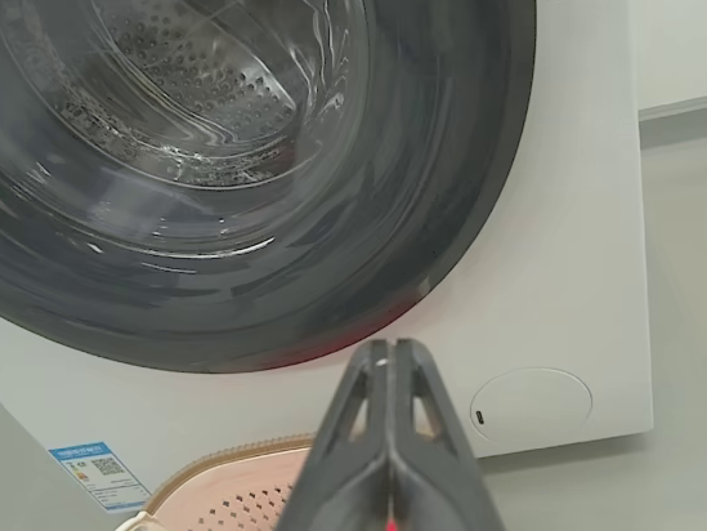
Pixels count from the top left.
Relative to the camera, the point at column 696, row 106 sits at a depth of 100 centimetres.
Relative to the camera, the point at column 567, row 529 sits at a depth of 55 centimetres.
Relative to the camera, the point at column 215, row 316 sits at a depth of 50 centimetres.
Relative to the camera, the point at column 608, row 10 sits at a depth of 39 centimetres.
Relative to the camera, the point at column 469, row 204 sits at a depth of 44 centimetres.
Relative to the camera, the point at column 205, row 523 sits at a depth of 55 centimetres.
